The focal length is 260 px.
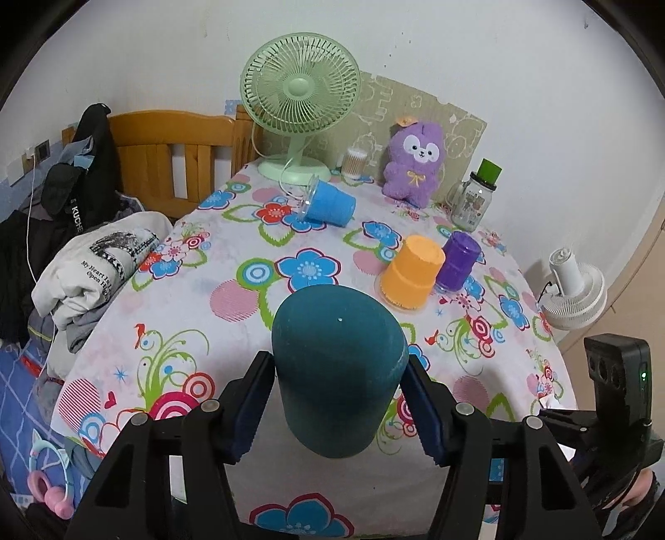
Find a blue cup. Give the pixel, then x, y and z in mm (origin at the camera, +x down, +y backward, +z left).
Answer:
(328, 204), at (-133, -382, 10)

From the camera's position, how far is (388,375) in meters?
0.090

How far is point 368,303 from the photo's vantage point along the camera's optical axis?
0.114 metres

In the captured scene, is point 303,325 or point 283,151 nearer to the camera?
point 303,325

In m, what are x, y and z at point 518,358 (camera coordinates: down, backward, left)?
(0.104, -0.306, -0.279)

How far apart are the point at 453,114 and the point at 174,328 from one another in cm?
72.9

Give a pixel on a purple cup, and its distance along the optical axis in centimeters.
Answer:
(459, 262), 33.7 centimeters

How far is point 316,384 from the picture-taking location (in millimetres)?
92

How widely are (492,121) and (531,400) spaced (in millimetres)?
661

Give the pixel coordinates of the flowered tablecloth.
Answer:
(216, 299)

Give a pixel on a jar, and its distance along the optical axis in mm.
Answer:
(476, 195), 507 mm

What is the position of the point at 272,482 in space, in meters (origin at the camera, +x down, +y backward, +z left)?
(0.149, -0.153, 0.049)

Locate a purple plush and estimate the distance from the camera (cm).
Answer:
(416, 162), 51.7 cm

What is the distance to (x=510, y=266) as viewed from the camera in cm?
51.6

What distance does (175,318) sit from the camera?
232 mm

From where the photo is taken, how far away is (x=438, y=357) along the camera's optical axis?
0.279 m

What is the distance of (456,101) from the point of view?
1.519 ft

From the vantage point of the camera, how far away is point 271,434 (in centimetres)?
18.2

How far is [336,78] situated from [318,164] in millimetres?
255

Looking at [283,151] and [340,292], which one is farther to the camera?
[283,151]

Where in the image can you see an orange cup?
(412, 272)

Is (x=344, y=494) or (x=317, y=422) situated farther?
(x=344, y=494)

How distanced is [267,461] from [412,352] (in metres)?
0.192
